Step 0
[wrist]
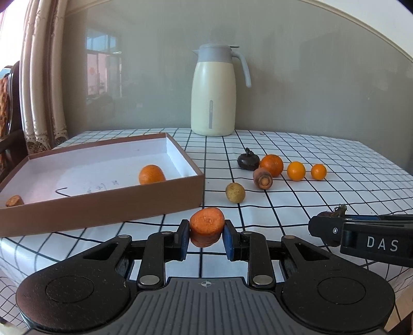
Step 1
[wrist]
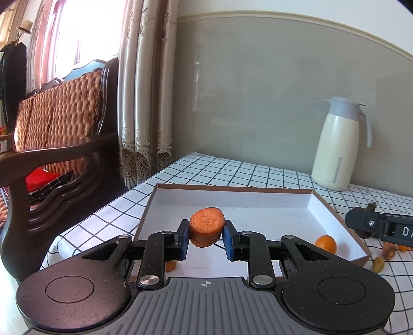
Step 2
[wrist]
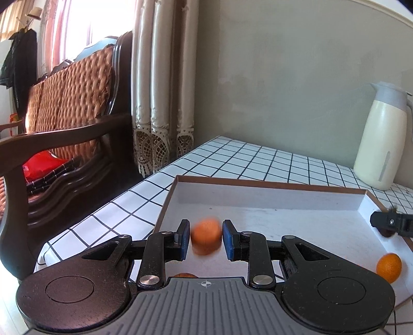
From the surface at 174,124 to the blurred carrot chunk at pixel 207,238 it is 51 centimeters.
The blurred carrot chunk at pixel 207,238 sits 13 centimeters from the camera.
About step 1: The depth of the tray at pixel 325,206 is 33 centimeters.
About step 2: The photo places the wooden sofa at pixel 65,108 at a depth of 72 centimeters.
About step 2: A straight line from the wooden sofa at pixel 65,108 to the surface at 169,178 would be 81 centimeters long.
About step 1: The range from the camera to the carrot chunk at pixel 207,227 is 14 centimeters.
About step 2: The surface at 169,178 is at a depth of 35 centimeters.
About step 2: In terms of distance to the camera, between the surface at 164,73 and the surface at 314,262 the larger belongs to the surface at 164,73.
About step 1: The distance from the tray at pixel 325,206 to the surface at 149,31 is 72 centimeters.
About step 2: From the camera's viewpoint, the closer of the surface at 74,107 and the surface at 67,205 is the surface at 67,205.
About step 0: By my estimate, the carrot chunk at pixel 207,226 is 14 centimeters from the camera.
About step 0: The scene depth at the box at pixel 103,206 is 19 centimeters.
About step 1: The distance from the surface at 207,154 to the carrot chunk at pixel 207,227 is 60 centimeters.
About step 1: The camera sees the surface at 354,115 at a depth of 40 centimeters.
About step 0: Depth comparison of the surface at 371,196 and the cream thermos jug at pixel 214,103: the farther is the cream thermos jug at pixel 214,103.
